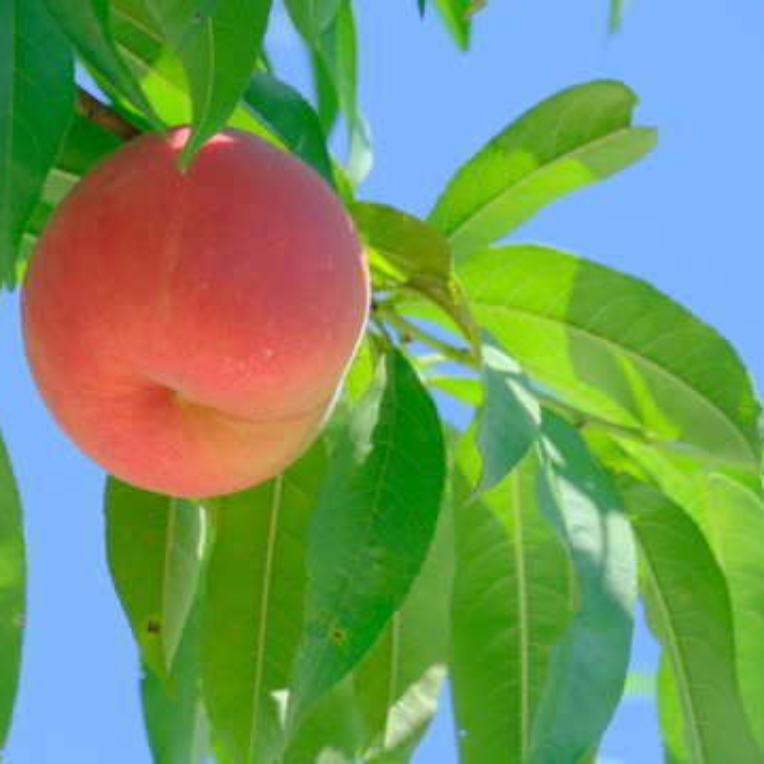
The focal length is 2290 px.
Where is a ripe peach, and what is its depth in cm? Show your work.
Location: (196, 313)
Endpoints: (132, 482), (255, 139)
Apparent size = sqrt((255 - 132)^2 + (482 - 139)^2) = 364 px
Real size ≈ 8.0 cm
Depth = focal length * real size / apparent size = 2290 * 8.0 / 364 = 50.3 cm
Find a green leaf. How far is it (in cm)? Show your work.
Location: (368, 529)
Endpoints: (291, 733), (410, 368)
Apparent size = sqrt((410 - 291)^2 + (733 - 368)^2) = 384 px
Real size ≈ 8.6 cm
Depth = focal length * real size / apparent size = 2290 * 8.6 / 384 = 51.3 cm
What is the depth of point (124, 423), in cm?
51.6
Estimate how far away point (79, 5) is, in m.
0.471
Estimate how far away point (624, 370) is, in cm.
61.1
